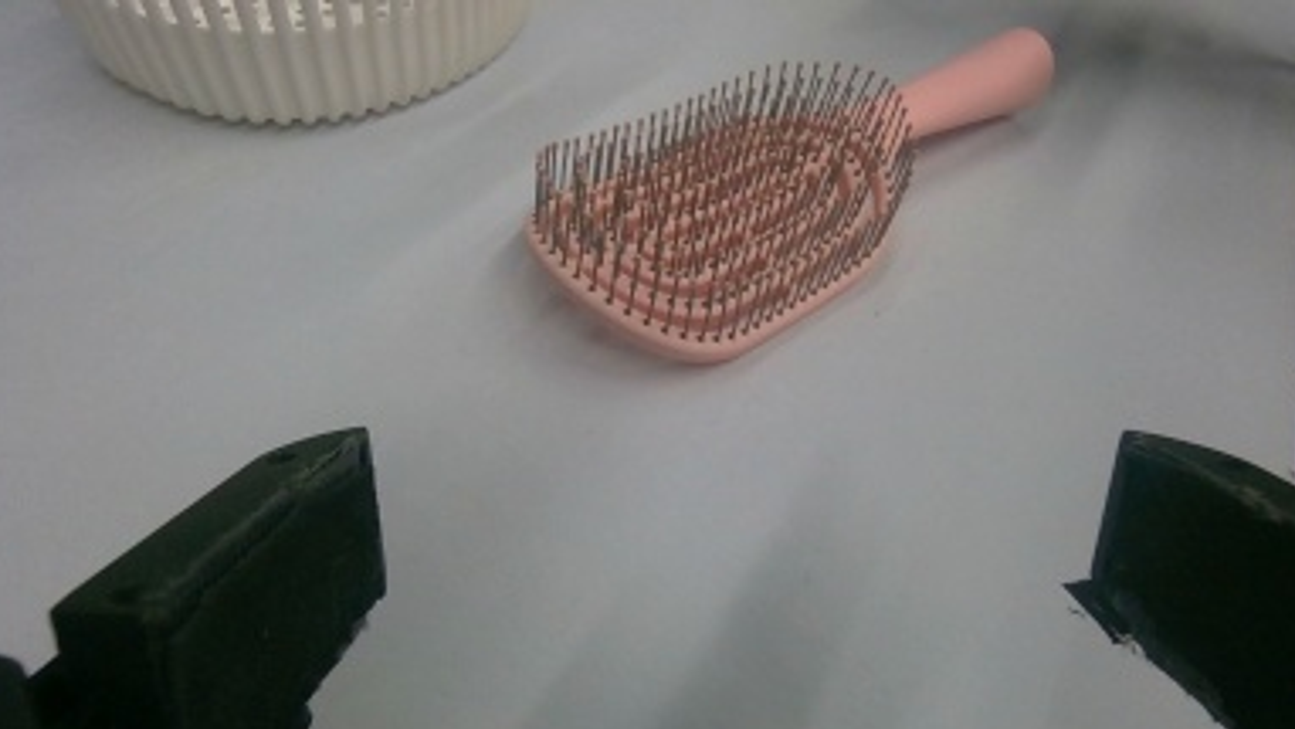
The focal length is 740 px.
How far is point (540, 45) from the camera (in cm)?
27.6
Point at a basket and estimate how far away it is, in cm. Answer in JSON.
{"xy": [245, 59], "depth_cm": 20.0}
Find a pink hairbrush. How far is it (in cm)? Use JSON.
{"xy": [713, 211], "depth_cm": 21.5}
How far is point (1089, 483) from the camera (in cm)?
19.2
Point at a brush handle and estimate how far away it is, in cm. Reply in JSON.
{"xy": [991, 79], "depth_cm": 26.3}
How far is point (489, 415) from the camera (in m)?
0.177
